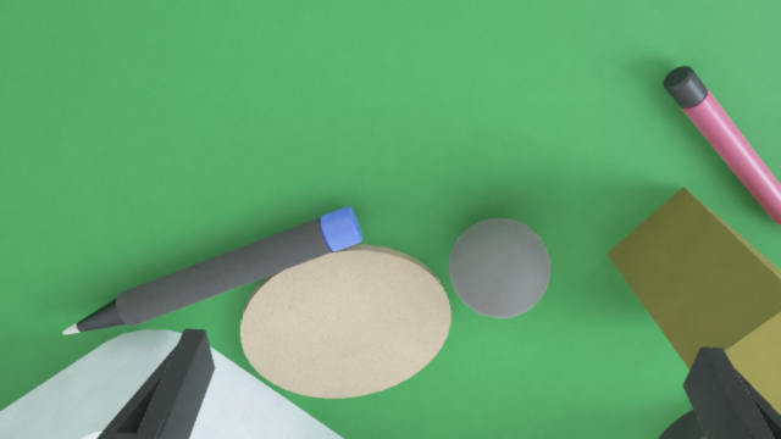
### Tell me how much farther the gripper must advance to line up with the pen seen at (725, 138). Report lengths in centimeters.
11.6

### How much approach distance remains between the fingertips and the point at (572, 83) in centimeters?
11.5

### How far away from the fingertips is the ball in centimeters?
8.8

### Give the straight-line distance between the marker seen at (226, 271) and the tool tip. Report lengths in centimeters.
11.9

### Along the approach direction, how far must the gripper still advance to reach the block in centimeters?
8.0

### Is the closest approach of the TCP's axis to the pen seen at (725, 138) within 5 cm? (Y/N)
N

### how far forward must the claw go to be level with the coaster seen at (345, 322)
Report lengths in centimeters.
9.6

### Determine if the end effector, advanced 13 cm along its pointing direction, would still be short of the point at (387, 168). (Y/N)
N

